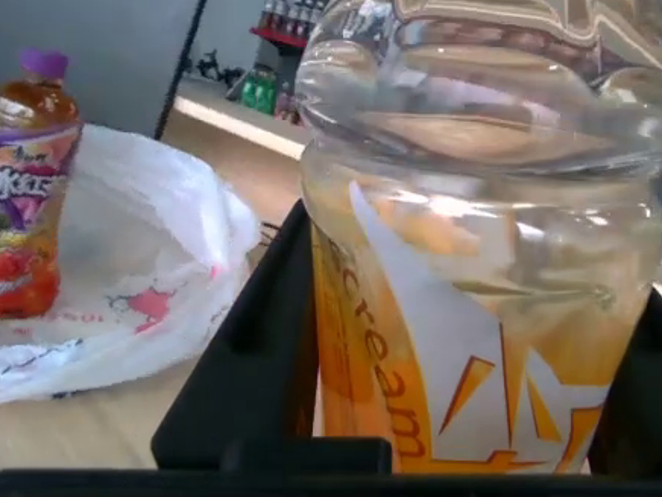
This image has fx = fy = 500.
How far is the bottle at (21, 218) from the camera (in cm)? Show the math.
Real size ≈ 22.0 cm
Edge pixels: (10, 318), (40, 51)
Size in the image = sqrt((40 - 10)^2 + (318 - 51)^2) = 269 px
Depth = focal length * real size / size in the image = 500 * 22.0 / 269 = 40.9 cm
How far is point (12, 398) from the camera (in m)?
0.32
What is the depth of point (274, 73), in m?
2.36
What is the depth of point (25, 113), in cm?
37.3
